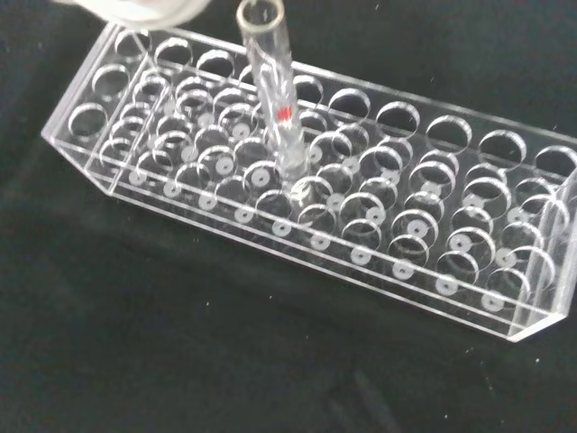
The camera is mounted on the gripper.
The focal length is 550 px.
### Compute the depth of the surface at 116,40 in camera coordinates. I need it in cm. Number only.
29.3

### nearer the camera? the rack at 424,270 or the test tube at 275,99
test tube

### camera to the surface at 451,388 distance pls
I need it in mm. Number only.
279

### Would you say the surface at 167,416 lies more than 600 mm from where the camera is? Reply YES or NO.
NO

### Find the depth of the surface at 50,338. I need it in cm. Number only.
30.9

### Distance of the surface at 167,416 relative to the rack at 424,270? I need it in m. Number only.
0.155

